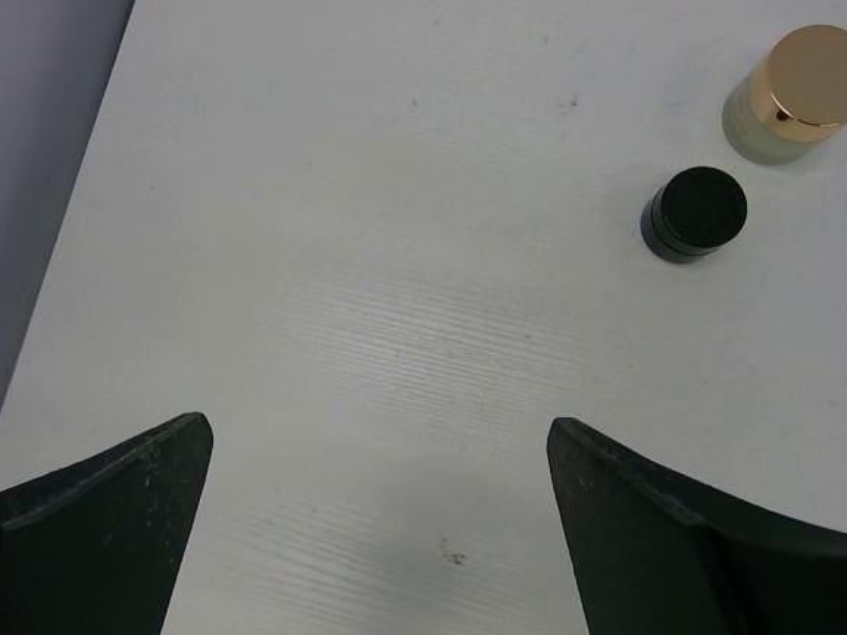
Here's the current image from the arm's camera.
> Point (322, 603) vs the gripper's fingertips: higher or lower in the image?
lower
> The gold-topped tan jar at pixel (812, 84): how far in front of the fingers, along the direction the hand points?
about 210 mm
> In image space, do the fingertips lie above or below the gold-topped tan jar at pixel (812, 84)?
below
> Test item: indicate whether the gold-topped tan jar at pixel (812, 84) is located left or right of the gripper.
right
